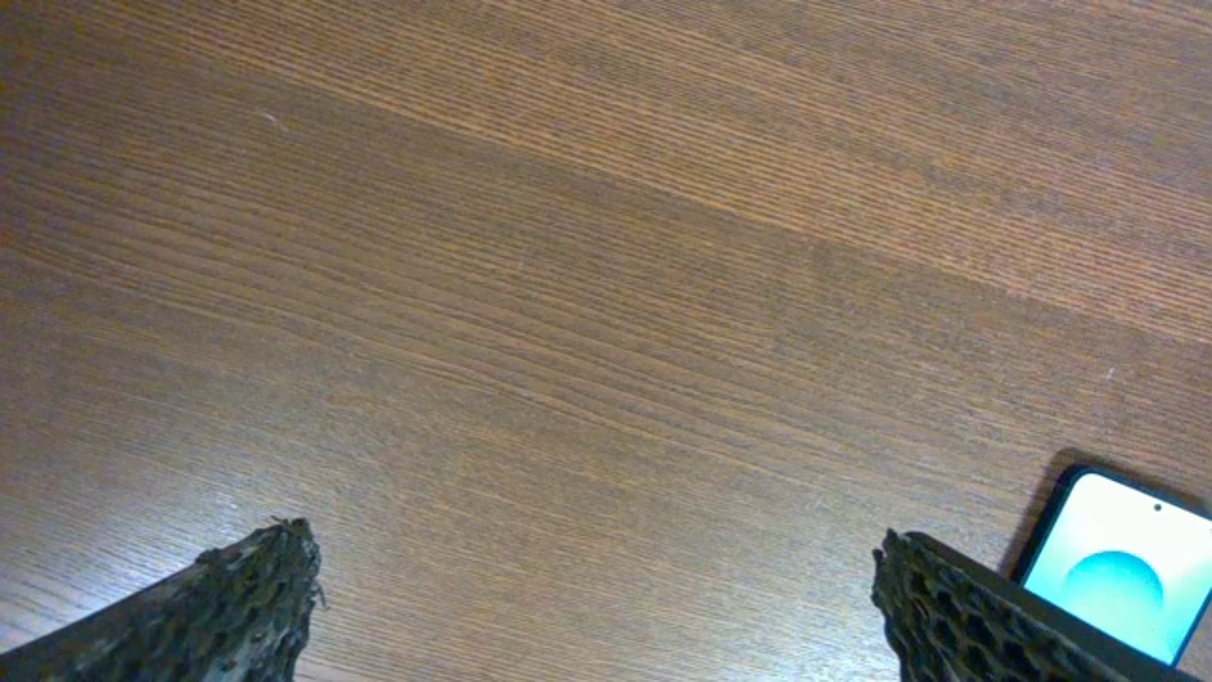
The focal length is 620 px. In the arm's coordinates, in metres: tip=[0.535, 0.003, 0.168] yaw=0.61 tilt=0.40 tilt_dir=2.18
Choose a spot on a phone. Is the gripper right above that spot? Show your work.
Phone: at (1118, 557)
Where the gripper would land: (604, 397)
Gap right in the picture ≈ 0.223 m
Gap up in the picture ≈ -0.067 m
Picture right, in the arm's axes = (cos(yaw), sin(yaw)) = (cos(0.61), sin(0.61)) = (0.820, 0.573)
Picture up, in the arm's axes = (-sin(yaw), cos(yaw)) = (-0.573, 0.820)
Move = gap right × picture right + gap up × picture up = 0.223 × (0.820, 0.573) + (-0.067) × (-0.573, 0.820) = (0.221, 0.073) m
Target = tip + move = (0.535, 0.003) + (0.221, 0.073) = (0.756, 0.076) m
Distance to move = √(0.221² + 0.073²) = 0.233 m
Lined up (within 0.02 m)? 0.233 ≥ 0.02, so no
